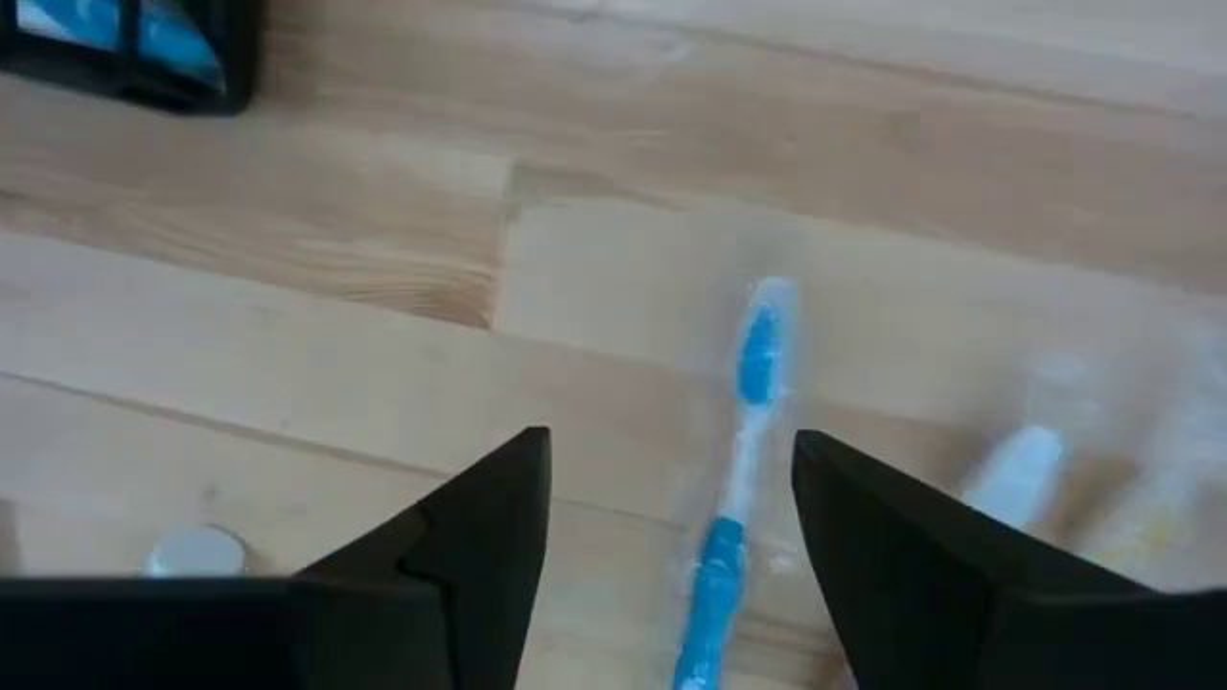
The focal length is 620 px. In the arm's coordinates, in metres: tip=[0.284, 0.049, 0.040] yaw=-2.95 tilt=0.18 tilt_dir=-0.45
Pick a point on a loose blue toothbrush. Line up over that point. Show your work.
Loose blue toothbrush: at (739, 482)
Spot straight below the gripper: (684, 370)
Offset right in the picture ≈ 0.015 m
Offset up in the picture ≈ -0.031 m
Picture right, in the arm's axes = (cos(yaw), sin(yaw)) = (cos(-2.95), sin(-2.95)) = (-0.982, -0.190)
Picture up, in the arm's axes = (-sin(yaw), cos(yaw)) = (0.190, -0.982)
Move = offset right * picture right + offset up * picture up = 0.015 * (-0.982, -0.190) + (-0.031) * (0.190, -0.982) = (-0.021, 0.028) m
Goal = tip + move = (0.284, 0.049) + (-0.021, 0.028) = (0.263, 0.077) m
Distance to move = sqrt((-0.021)^2 + 0.028^2) = 0.035 m
Lined up already (within 0.02 m)? 0.035 >= 0.02, so no
